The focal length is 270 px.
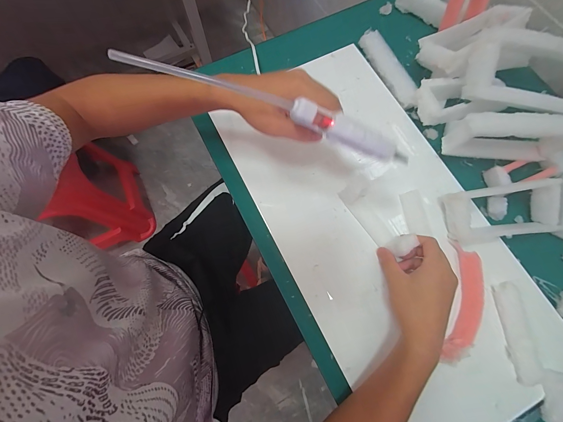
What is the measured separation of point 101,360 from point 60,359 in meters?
0.029

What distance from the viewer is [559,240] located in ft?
1.329

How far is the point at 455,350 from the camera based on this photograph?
327mm

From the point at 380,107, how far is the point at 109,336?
497 millimetres

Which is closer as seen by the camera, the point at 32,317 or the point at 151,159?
the point at 32,317

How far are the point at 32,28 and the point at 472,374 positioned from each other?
5.967 ft

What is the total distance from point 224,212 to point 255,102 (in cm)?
33.0

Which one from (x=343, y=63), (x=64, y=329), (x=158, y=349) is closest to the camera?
(x=64, y=329)

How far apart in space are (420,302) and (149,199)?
119.9 centimetres

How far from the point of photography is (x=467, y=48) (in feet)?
1.276

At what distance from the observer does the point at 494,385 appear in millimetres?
348

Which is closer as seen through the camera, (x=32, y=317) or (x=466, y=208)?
(x=32, y=317)

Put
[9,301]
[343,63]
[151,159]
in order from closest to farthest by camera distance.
[9,301], [343,63], [151,159]

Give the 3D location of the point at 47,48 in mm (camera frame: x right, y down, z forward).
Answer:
(-1069, -745, 1222)

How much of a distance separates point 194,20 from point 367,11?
28.17 inches

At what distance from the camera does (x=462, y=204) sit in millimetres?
362

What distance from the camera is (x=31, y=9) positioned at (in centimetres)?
108.7

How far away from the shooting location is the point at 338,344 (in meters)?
0.357

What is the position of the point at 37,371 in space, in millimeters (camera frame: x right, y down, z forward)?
(-165, 109, 180)

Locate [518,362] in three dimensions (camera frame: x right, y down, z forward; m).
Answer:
(0.296, 0.190, 0.334)

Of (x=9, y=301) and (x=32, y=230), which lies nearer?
(x=9, y=301)

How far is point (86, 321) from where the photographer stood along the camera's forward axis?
9.93 inches

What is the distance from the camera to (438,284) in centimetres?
29.3
